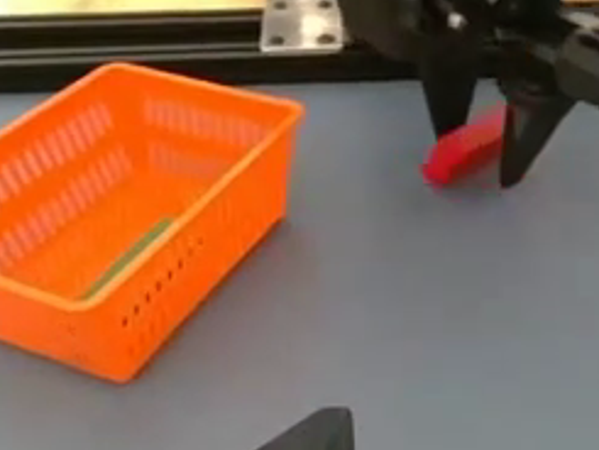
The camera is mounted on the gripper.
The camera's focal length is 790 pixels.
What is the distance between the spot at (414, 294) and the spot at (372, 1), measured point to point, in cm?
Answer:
12.5 cm
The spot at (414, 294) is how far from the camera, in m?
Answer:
0.353 m
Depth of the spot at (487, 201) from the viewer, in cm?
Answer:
40.3 cm
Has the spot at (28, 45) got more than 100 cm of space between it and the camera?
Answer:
No
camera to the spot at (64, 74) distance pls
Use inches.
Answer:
20.8 in
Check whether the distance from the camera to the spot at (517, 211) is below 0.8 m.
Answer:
Yes
